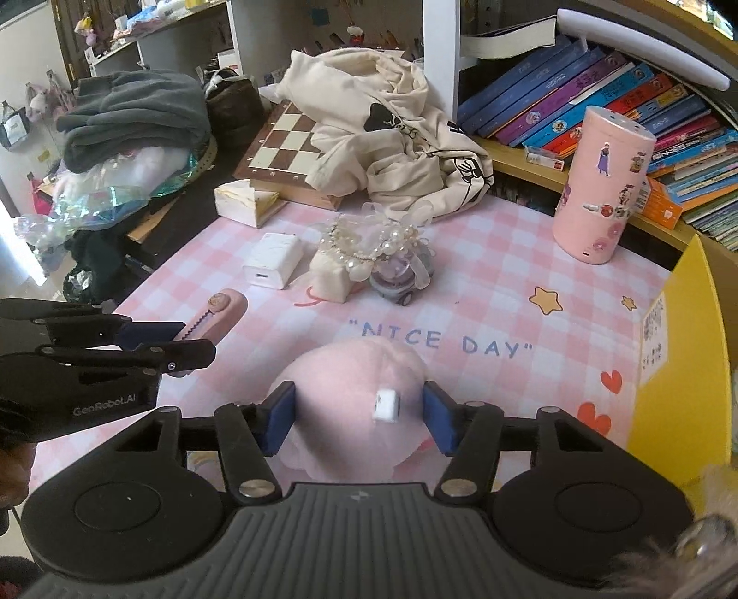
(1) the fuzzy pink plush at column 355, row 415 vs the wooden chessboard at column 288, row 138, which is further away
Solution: The more distant is the wooden chessboard.
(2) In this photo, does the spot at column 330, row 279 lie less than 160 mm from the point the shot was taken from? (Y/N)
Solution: N.
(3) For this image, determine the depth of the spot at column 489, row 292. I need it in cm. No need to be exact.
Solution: The spot at column 489, row 292 sits about 31 cm away.
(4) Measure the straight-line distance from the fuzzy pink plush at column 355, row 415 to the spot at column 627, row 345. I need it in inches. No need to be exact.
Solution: Straight line: 12 in.
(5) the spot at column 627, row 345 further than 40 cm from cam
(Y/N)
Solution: N.
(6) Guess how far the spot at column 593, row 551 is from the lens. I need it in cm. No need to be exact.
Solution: The camera is 3 cm from the spot at column 593, row 551.
